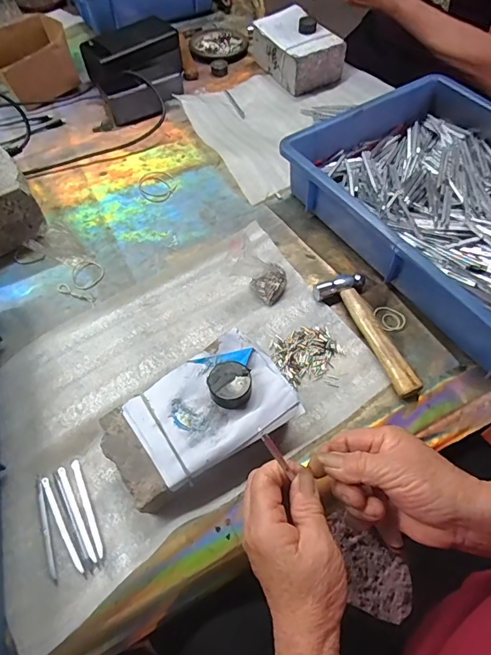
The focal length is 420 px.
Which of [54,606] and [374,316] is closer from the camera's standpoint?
[54,606]

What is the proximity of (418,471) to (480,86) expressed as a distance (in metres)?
0.70

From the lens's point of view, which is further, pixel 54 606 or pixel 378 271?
pixel 378 271

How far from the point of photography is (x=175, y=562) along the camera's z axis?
35.7 cm

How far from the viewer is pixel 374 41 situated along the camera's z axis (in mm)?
797

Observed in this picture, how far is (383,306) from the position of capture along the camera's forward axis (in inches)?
18.91

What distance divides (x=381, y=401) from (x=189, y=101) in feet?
1.76

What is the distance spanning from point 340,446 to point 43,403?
28.7cm

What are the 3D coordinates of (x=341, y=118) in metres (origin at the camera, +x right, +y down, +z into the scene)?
(0.126, -0.274, 0.556)

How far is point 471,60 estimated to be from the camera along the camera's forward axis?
66.0cm

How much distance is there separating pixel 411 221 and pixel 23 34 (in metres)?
0.73

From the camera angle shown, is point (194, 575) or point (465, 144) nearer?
point (194, 575)

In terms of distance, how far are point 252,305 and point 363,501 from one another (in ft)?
0.83

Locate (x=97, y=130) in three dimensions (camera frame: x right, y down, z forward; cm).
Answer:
(-23.4, -31.1, 66.7)

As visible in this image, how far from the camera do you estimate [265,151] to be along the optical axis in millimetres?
611

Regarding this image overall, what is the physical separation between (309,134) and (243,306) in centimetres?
25.0

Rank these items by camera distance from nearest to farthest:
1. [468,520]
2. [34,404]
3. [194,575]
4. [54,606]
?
[468,520], [54,606], [194,575], [34,404]

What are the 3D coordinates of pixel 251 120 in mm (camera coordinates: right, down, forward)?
(9, -324, 664)

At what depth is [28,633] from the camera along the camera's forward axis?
31.9 cm

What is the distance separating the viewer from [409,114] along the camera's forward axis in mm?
616

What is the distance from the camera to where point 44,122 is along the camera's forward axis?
67.3 cm

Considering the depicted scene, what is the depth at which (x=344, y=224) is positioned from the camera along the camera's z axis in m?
0.52

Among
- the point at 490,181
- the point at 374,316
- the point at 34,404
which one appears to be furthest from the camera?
the point at 490,181
